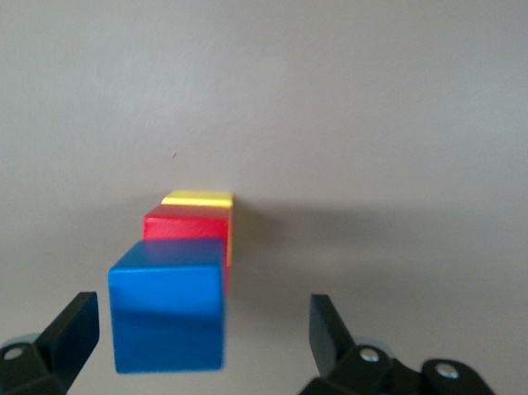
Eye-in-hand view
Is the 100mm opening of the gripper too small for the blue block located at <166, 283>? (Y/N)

N

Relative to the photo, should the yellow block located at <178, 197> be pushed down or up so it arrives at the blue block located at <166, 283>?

down

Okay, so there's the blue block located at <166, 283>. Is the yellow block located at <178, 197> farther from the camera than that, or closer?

farther

